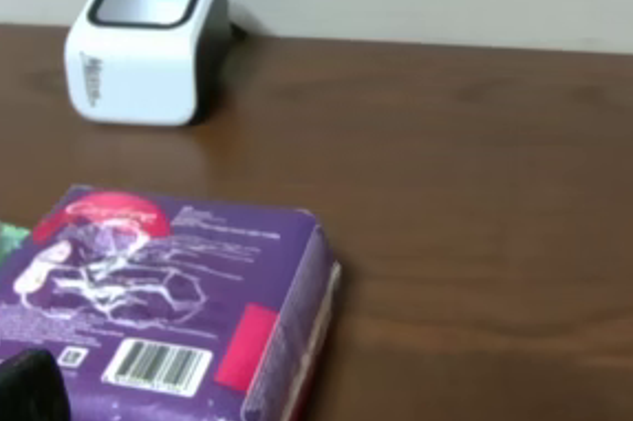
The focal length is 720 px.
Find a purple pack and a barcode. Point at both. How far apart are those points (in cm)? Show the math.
Purple pack: pixel (168, 292), depth ≈ 26.2 cm
Barcode: pixel (153, 364), depth ≈ 23.4 cm
Difference across the image ≈ 1.9 cm
Depth difference = 26.2 - 23.4 = 2.8 cm
Distance = sqrt(difference across the image^2 + depth difference^2) = sqrt(1.9^2 + 2.8^2) = 3.4 cm
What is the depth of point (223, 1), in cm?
51.8
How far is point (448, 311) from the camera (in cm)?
33.7
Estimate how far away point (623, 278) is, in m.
0.356
